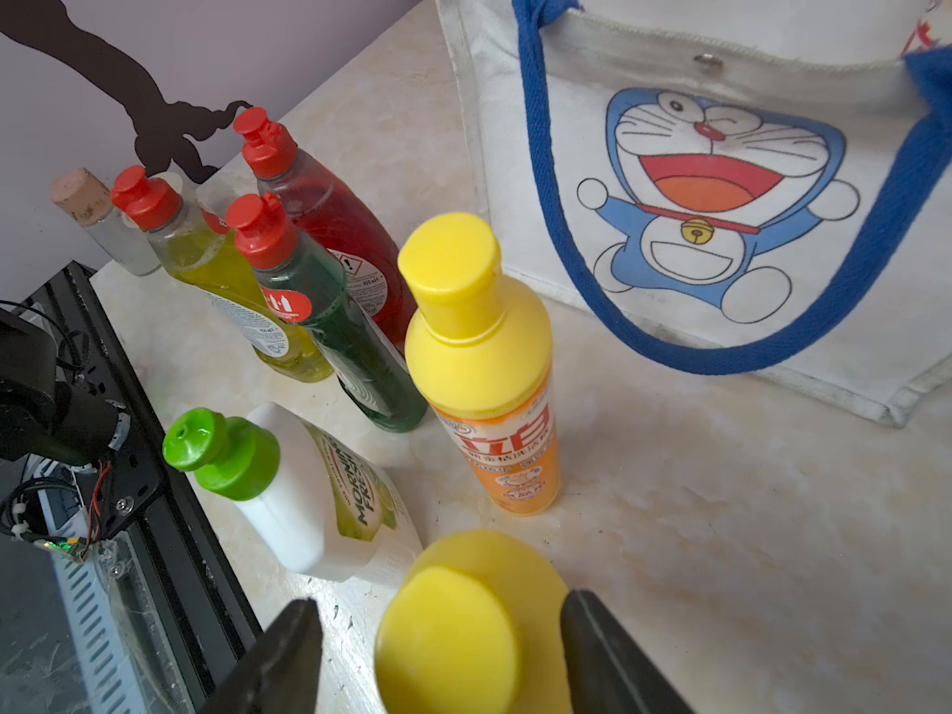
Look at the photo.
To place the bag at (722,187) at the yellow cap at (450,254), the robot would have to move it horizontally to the left in the image.
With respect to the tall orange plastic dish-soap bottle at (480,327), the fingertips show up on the left side of the frame.
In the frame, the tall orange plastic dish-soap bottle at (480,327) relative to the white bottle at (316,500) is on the right.
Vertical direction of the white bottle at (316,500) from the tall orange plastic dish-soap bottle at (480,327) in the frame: down
